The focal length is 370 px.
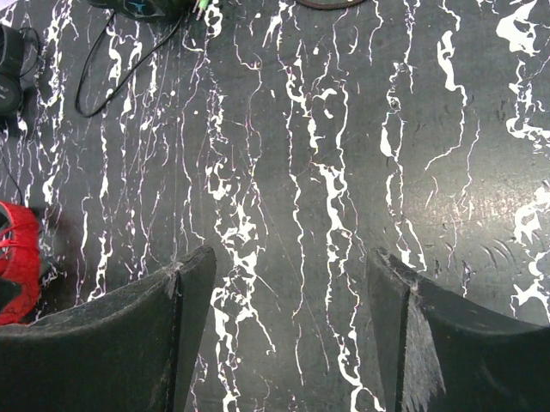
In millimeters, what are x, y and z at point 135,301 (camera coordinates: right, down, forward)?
(-32, 22, 90)

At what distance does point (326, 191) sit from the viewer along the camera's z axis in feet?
1.12

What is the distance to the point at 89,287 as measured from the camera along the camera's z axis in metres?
0.50

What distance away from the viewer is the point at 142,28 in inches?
19.88

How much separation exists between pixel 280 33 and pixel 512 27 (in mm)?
216

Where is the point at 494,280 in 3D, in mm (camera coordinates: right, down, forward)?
(163, 55, 262)

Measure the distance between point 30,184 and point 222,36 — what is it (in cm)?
38.6

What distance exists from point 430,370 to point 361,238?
250 millimetres

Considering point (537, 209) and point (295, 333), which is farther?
point (295, 333)

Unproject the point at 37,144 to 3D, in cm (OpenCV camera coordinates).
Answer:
(-36.2, -9.4, 60.0)

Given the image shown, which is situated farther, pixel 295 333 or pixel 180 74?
pixel 180 74

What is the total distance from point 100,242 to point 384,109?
388 millimetres

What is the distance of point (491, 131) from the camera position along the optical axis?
0.27m

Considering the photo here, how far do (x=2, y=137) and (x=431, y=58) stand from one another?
682 millimetres

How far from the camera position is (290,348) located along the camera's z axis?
13.43 inches

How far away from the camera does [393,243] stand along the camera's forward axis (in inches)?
11.96

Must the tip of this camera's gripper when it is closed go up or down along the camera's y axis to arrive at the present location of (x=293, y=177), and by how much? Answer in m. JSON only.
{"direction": "up", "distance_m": 0.047}

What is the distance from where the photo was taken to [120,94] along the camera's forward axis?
51.1 centimetres

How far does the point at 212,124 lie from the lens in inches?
16.64

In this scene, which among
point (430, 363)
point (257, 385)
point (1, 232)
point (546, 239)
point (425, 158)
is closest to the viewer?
point (430, 363)

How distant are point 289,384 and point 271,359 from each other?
0.089 ft

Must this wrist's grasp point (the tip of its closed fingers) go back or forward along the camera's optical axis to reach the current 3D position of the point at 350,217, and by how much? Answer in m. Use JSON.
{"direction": "forward", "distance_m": 0.177}

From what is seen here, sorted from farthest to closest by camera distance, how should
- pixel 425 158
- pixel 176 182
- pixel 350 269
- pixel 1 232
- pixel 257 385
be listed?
pixel 1 232 > pixel 176 182 > pixel 257 385 > pixel 350 269 > pixel 425 158

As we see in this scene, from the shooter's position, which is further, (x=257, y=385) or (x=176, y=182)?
(x=176, y=182)

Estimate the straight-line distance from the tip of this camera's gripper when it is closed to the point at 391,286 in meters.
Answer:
0.05

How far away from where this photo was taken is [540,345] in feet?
0.14

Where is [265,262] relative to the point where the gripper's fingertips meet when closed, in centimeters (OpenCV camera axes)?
(-1.3, 3.6, 21.7)
